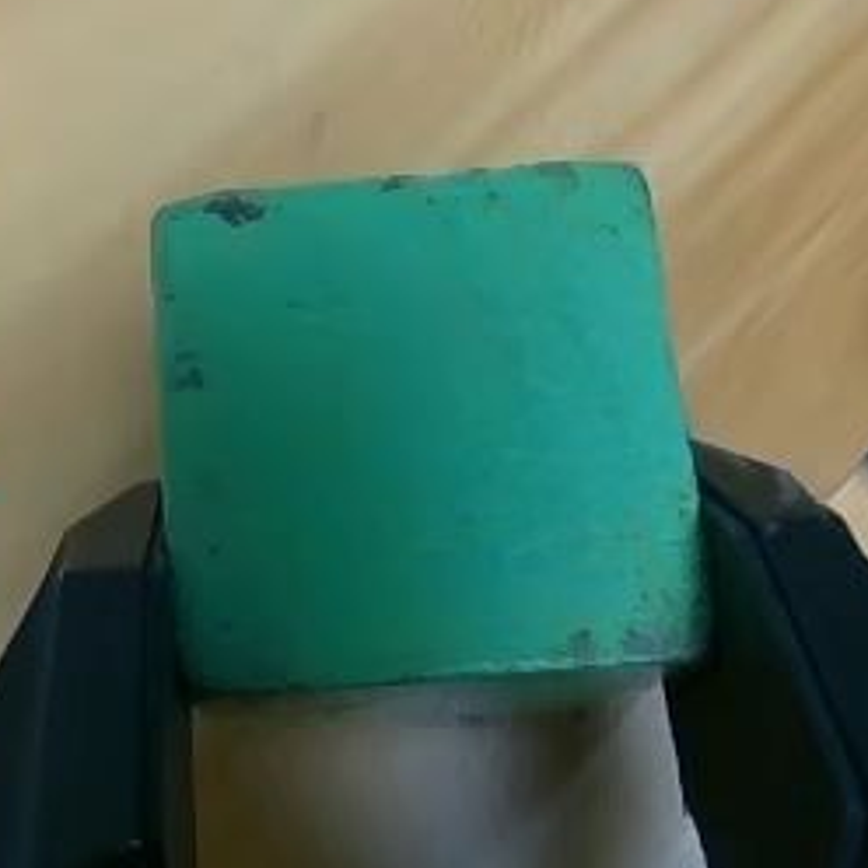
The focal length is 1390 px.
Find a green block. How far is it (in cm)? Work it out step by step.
Position in the image: (425, 425)
Edges: (163, 469), (687, 426)
Size in the image = sqrt((687 - 163)**2 + (469 - 426)**2) = 526 px
Actual size ~ 4.1 cm
Distance from the camera = focal length * actual size / size in the image = 1390 * 4.1 / 526 = 10.8 cm
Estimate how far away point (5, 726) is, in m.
0.092
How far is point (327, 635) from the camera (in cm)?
10.4
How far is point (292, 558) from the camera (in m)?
0.106
